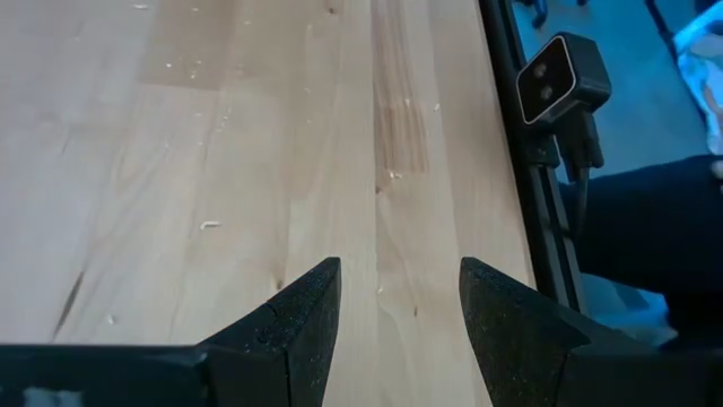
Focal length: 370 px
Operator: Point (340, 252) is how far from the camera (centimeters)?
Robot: 19.6 cm
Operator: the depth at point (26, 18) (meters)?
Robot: 0.209 m
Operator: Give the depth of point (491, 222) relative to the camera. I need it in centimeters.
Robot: 22.5 cm
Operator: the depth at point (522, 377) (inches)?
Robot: 2.8 in
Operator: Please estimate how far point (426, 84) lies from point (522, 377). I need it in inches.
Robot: 8.8 in
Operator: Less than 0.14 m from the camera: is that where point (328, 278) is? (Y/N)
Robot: Y
